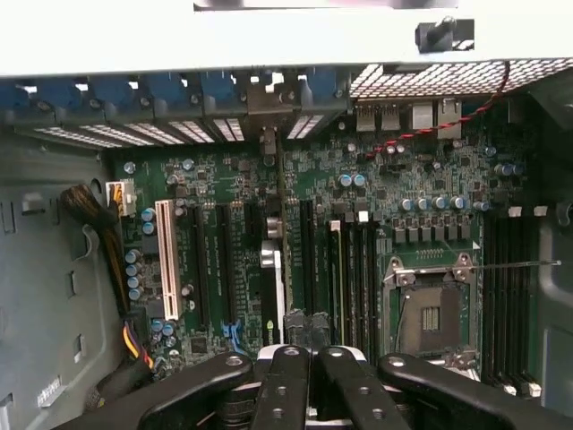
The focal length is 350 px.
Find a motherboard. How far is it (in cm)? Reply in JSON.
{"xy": [329, 241], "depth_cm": 26.6}
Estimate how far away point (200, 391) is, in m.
0.09
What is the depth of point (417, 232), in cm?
26.6
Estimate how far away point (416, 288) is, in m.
0.28
